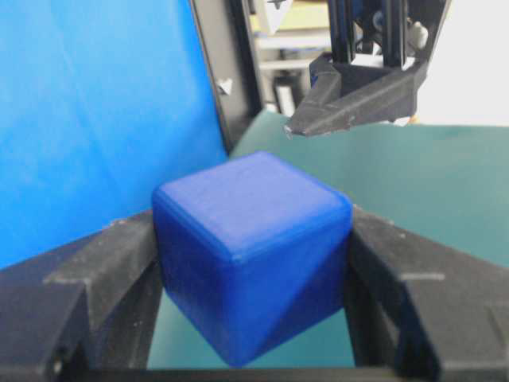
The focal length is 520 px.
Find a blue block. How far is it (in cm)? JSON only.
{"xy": [250, 263], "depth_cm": 11.1}
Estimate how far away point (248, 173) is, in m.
0.142
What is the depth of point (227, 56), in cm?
79.8
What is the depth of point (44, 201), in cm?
47.5
